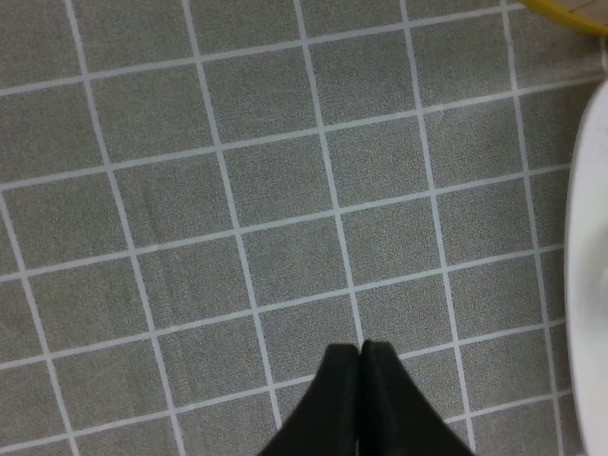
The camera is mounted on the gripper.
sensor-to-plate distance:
27.4 centimetres
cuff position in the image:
Cuff not found
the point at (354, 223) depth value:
27.6 centimetres
